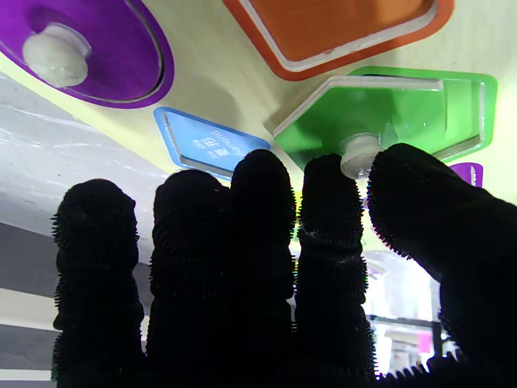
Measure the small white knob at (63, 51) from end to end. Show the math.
Physical span: about 1.4 cm
Edge pixels: (39, 76), (80, 35)
Apparent span = sqrt((80 - 39)^2 + (76 - 35)^2) = 58 px
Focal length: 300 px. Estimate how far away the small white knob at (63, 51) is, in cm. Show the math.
Distance from the camera = focal length * physical span / apparent span = 300 * 1.4 / 58 = 7.2 cm
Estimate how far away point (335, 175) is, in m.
0.099
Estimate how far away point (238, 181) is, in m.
0.088
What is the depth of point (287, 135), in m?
0.104
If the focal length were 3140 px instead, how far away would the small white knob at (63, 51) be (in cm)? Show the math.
Distance from the camera = focal length * physical span / apparent span = 3140 * 1.4 / 58 = 75.8 cm
